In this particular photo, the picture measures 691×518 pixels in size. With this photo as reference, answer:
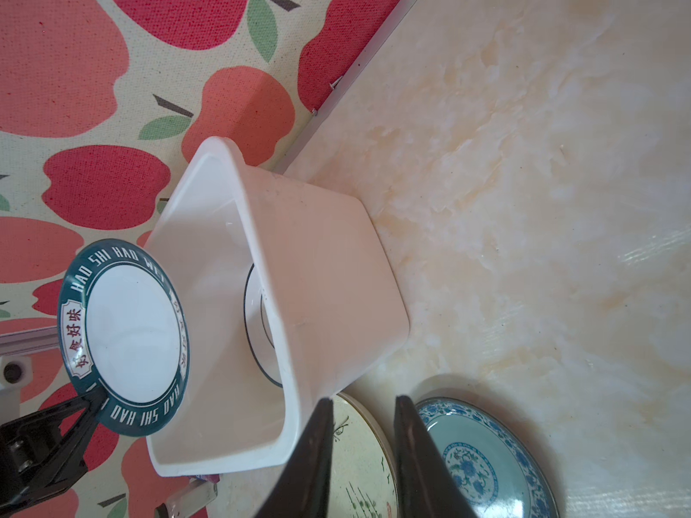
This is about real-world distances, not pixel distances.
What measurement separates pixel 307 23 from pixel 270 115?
13.1 centimetres

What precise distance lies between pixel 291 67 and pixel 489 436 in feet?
1.49

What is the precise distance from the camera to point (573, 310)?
225 mm

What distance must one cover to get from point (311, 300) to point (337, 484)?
31.8 cm

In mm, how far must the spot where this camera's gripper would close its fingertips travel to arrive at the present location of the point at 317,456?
26

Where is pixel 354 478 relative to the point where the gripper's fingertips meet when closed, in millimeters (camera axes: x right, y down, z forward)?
(8, 216, 287)

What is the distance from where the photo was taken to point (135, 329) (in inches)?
12.22

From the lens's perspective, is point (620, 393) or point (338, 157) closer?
point (620, 393)

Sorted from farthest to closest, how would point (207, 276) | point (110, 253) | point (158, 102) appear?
1. point (207, 276)
2. point (158, 102)
3. point (110, 253)

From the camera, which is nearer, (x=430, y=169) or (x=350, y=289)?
(x=350, y=289)

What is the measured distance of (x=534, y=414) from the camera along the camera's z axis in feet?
0.81

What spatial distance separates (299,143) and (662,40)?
38.5 centimetres

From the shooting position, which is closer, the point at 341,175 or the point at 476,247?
the point at 476,247

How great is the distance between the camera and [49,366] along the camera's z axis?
27.69 inches

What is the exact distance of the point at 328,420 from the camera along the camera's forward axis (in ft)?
0.30

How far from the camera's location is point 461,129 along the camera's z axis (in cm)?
27.8

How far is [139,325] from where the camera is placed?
31.0cm

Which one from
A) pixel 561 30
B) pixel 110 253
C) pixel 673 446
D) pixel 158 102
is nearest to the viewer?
pixel 673 446

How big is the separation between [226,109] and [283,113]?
7.8 cm

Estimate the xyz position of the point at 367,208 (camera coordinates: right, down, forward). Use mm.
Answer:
(29, -59, 357)

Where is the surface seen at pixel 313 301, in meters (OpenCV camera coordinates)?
(-0.023, 0.029, 0.221)

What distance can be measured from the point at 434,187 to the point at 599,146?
0.13 meters

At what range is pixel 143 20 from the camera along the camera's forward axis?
11.50 inches

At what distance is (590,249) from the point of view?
216 mm

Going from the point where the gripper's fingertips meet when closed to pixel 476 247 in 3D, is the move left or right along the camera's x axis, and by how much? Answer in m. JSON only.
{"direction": "right", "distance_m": 0.121}

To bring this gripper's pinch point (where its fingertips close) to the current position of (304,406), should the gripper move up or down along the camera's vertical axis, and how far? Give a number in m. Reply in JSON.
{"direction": "down", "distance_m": 0.036}

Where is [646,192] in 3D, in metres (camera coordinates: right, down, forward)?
(0.214, -0.044, 0.194)
